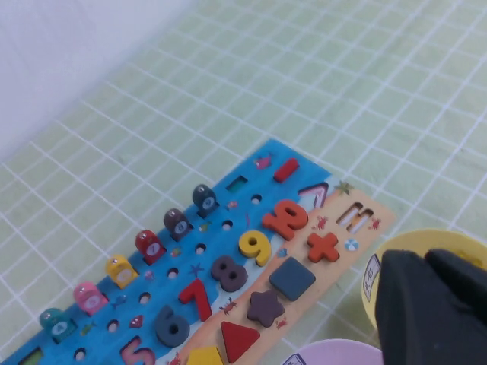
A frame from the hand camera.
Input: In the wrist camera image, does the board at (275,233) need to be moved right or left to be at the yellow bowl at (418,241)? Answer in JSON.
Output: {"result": "right"}
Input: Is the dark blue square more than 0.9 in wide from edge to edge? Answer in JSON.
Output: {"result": true}
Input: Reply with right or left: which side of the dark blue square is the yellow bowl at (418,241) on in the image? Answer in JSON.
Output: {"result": "right"}
